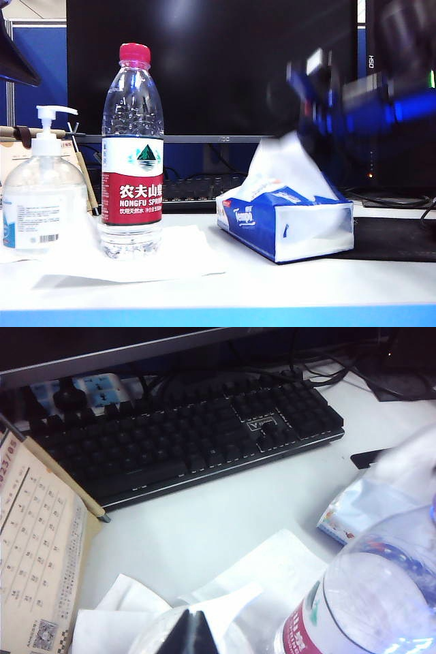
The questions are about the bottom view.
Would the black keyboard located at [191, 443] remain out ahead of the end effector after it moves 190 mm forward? Yes
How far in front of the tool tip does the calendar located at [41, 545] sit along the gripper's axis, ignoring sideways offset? ~4.8 in
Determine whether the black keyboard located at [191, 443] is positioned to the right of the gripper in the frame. No
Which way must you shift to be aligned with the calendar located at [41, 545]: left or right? Left
